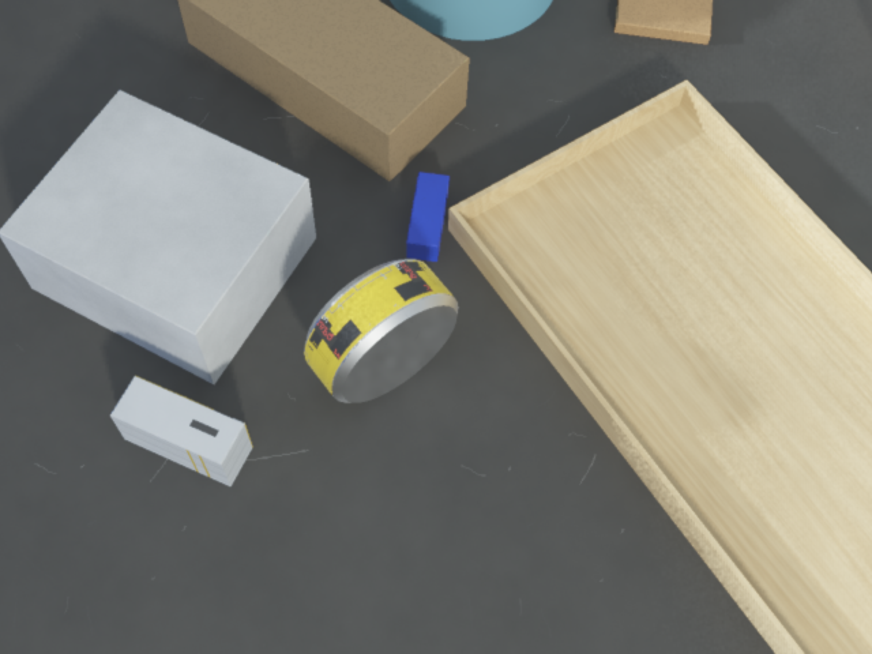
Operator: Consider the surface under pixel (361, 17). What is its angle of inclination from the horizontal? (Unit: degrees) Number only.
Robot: 0
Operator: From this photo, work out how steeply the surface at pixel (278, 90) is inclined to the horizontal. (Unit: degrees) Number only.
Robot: 90
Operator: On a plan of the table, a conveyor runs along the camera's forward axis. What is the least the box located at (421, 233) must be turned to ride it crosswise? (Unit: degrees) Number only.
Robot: 82
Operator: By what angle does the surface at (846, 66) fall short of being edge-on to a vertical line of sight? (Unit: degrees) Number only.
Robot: 90
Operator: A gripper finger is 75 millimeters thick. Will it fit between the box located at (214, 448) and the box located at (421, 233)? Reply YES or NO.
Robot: YES
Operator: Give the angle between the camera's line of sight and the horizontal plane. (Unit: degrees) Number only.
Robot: 63
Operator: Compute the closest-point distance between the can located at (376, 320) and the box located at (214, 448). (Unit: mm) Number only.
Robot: 47
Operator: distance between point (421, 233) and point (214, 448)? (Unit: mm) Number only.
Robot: 182
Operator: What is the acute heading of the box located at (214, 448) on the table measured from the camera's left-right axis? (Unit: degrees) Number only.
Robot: 24
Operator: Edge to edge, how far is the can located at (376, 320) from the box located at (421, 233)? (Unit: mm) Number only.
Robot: 37
